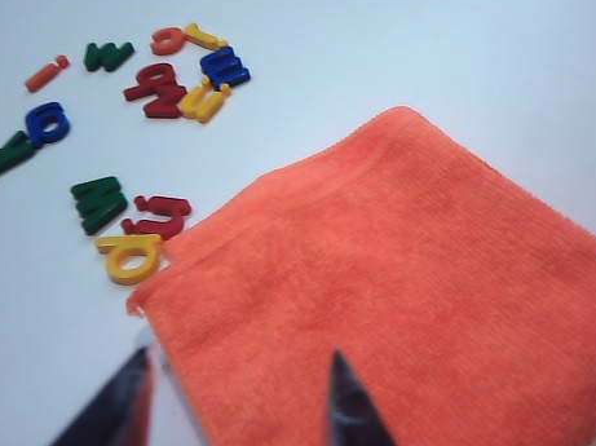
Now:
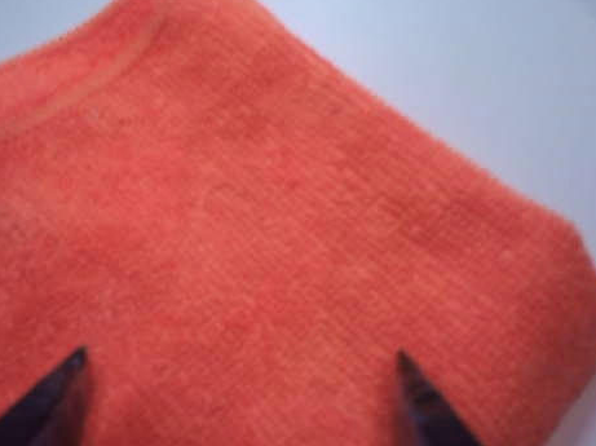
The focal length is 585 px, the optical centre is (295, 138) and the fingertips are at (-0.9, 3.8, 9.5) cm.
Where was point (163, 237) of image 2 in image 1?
[395, 266]
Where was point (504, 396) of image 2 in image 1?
out of view
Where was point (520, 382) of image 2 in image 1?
out of view
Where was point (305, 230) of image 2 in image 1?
[482, 266]
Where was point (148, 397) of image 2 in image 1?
[395, 347]
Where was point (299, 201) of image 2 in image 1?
[477, 249]
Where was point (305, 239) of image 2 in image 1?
[482, 271]
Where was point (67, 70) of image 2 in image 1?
[328, 170]
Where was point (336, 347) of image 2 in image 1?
[504, 328]
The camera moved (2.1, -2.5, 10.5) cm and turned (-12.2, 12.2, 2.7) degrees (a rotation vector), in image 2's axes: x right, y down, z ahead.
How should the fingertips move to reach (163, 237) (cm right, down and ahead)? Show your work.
Match in image 1: (395, 266)
Lens distortion: small
Corrected for the turn = (395, 266) rotated by (12.2, -12.2, -2.7) degrees = (271, 136)
Disparity in x = 271 - 163 = 108 px
Pixels from centre = 271 - 295 = -24 px
Depth = (focal length × move right - pixels from centre × move ahead) / disparity = (585 × 2.1 - (-24) × 10.5) / 108 = (1228.5 - (-252)) / 108 = 1480.5 / 108 = 13.7 cm
Right of the camera = (x - centre x) × depth / focal length = (163 - 295) × 13.7 / 585 = -3.1 cm
Down from the camera = (y - centre y) × depth / focal length = (237 - 138) × 13.7 / 585 = 2.3 cm
Offset = (right, down, depth) - fingertips = (-3.1, 2.3, 13.7) - (-0.9, 3.8, 9.5) = (-2.2, -1.5, 4.2) cm
Would the fingertips close on that exact spot? no
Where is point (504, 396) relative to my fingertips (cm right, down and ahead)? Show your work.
Match in image 1: out of view, so can't triangulate
Estimated depth ≈ 11.1 cm
Right of the camera = (x - centre x) × depth / focal length = (504 - 295) × 11.1 / 585 = 4.0 cm
Down from the camera = (y - centre y) × depth / focal length = (396 - 138) × 11.1 / 585 = 4.9 cm
Offset = (right, down, depth) - fingertips = (4.0, 4.9, 11.1) - (-0.9, 3.8, 9.5) = (4.9, 1.1, 1.6) cm
Would the fingertips close on that exact spot? maybe
